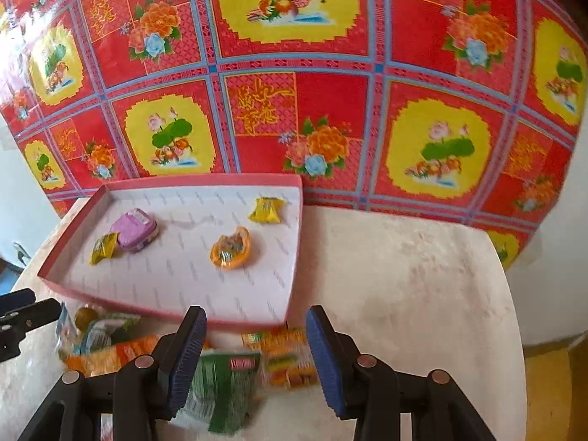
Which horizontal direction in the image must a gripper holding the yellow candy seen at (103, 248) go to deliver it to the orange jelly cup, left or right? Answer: Right.
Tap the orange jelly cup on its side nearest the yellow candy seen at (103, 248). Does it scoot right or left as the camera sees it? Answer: Right.
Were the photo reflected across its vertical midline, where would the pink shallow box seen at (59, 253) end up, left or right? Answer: Right.
